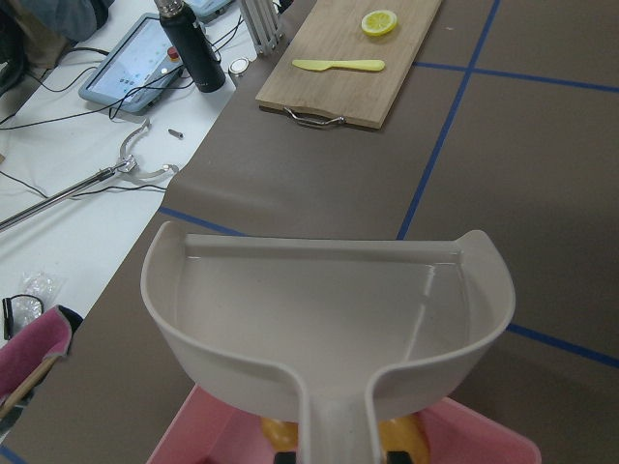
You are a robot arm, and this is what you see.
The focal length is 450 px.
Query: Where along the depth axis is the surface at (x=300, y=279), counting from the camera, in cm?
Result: I'd say 28.2 centimeters.
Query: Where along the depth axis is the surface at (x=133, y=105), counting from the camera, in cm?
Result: I'd say 102.6 centimeters.
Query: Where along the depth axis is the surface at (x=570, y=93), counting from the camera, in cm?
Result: I'd say 67.1 centimeters.
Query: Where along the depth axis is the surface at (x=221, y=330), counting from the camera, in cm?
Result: I'd say 25.2 centimeters.
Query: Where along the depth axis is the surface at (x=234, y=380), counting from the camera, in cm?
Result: I'd say 18.3 centimeters.
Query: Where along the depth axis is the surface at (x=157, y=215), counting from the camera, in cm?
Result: I'd say 74.3 centimeters.
